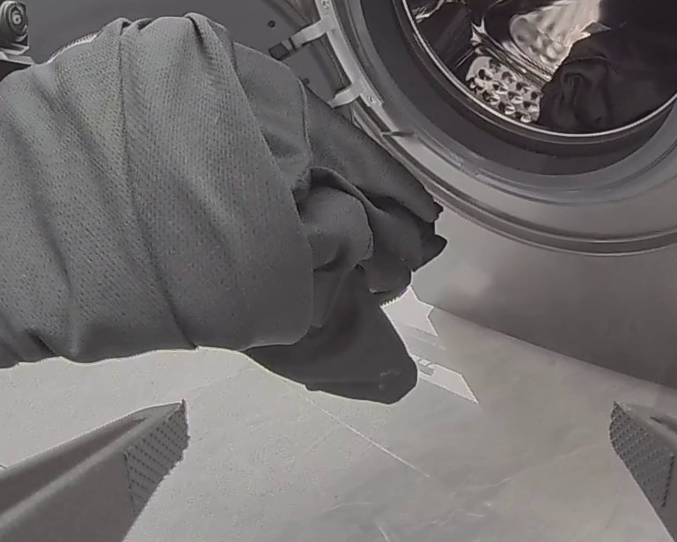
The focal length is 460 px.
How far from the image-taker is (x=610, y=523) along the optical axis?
42.7 centimetres

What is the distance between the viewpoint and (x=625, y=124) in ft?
1.164

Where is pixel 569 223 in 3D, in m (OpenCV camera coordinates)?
(0.217, -0.040, 0.397)

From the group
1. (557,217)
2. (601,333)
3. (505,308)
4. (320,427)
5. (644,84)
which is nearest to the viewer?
(644,84)

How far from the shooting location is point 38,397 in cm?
121.1

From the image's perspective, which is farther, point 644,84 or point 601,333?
point 601,333

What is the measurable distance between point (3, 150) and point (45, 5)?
1.006 ft

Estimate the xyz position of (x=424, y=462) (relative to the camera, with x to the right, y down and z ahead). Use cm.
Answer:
(11.0, 26.0, 60.0)

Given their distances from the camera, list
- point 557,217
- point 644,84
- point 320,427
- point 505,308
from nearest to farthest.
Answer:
point 644,84 < point 557,217 < point 505,308 < point 320,427

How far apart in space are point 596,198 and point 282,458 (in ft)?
1.947

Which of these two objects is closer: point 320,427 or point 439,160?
point 439,160

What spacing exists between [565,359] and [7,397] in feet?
5.091

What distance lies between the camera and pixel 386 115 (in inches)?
18.41

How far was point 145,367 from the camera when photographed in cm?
107.9

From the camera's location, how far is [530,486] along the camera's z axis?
505mm

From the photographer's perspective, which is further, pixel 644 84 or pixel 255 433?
pixel 255 433

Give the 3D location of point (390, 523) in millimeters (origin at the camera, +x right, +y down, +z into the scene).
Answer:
(59, 325, 560)

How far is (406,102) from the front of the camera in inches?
17.02

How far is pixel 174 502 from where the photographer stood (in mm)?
743

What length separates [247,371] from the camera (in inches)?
35.42

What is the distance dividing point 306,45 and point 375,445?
1.758 ft

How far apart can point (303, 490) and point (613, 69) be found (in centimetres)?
66.1

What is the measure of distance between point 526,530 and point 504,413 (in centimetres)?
16.0
